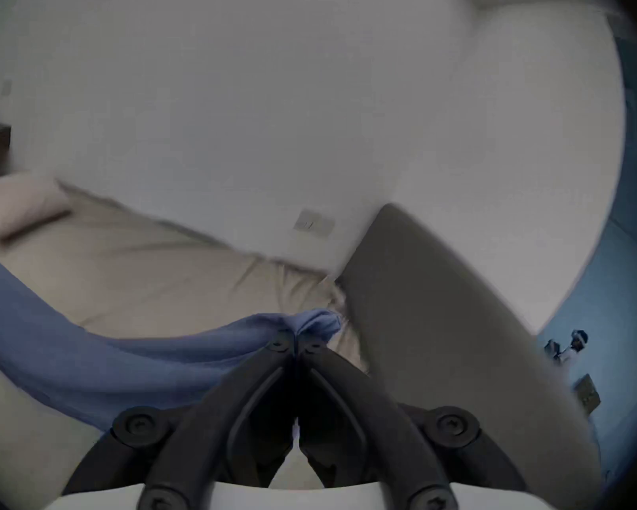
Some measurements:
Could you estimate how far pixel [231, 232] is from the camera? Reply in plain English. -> Somewhere near 37.5 inches.
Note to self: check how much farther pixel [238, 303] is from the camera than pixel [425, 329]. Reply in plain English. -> About 4.5 inches further away.
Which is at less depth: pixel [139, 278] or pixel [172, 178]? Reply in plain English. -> The closer one is pixel [139, 278].
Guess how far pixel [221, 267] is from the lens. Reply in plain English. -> Looks like 32.3 inches.
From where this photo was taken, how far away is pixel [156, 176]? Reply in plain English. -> Its depth is about 28.9 inches.
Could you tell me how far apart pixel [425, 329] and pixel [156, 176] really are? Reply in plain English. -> I'd say 44.8 inches.
